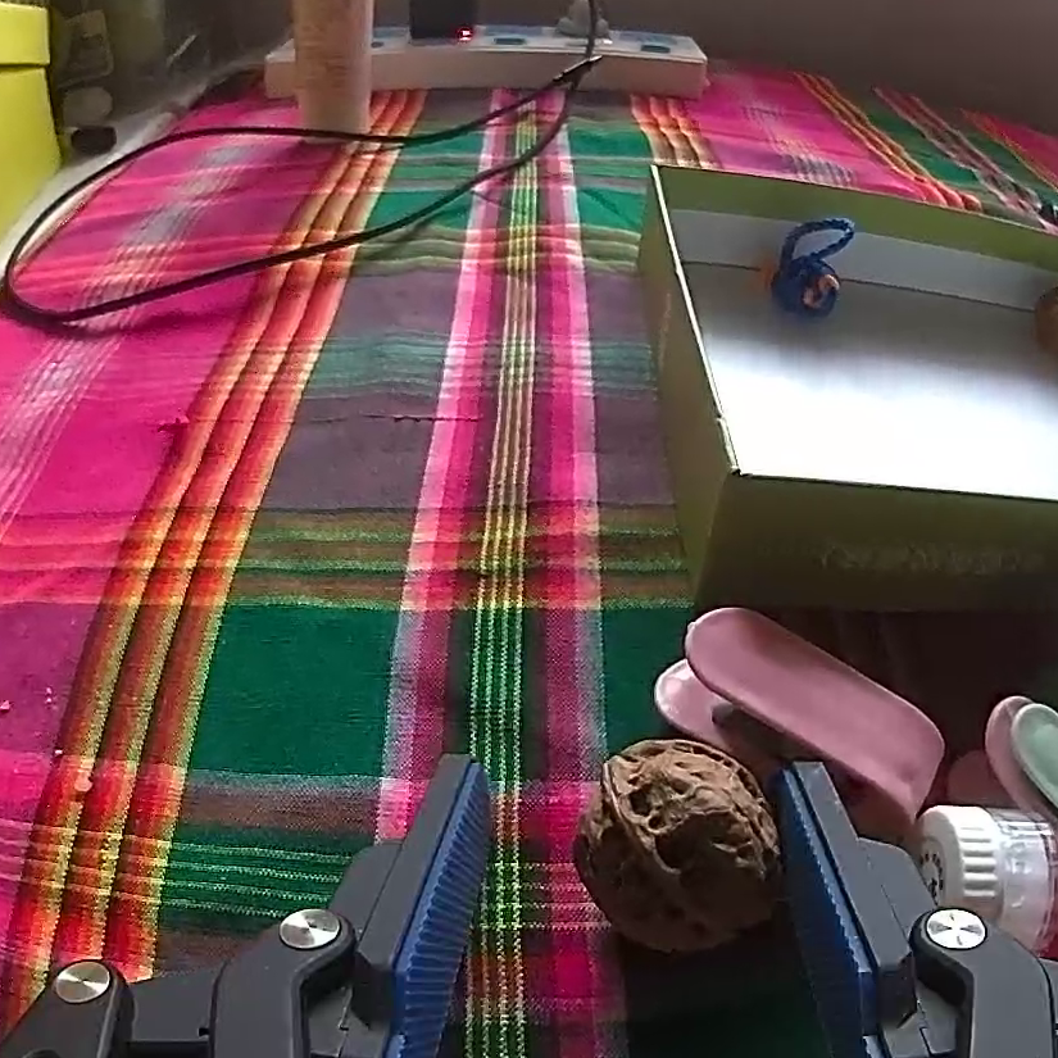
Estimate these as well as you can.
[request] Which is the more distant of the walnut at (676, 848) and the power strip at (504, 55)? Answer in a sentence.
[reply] Ranking the walnut at (676, 848) and the power strip at (504, 55) by depth, the farther comes out as the power strip.
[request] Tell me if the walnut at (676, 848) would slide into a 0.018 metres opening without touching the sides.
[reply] No.
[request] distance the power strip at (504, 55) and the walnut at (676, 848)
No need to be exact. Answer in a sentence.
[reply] distance from the power strip at (504, 55) to the walnut at (676, 848) is roughly 0.42 metres
